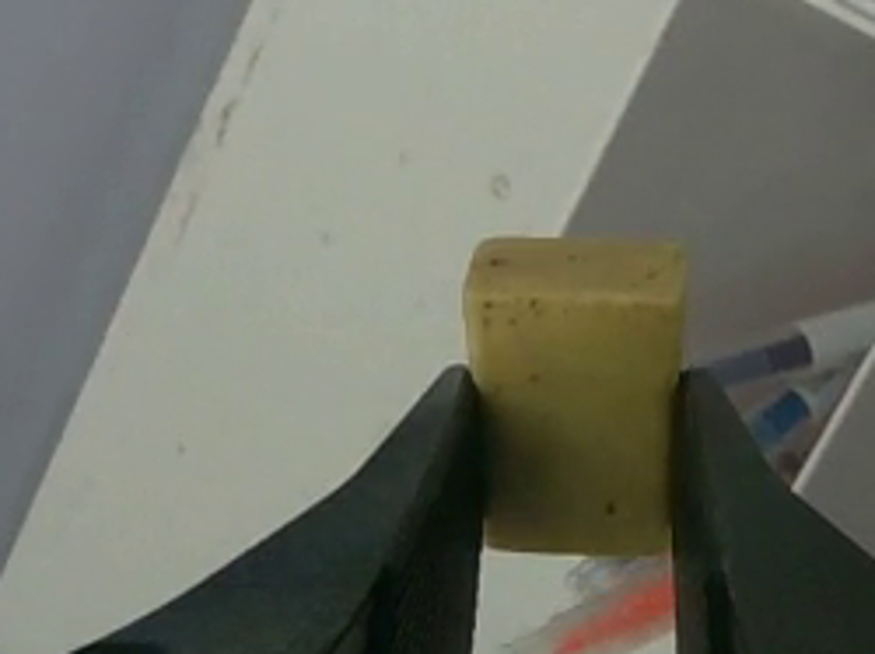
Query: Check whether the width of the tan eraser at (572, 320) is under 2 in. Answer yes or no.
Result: Yes
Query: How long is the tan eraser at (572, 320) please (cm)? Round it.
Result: Maybe 3 cm.
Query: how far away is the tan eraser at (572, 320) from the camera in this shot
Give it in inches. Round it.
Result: Close to 5 in.
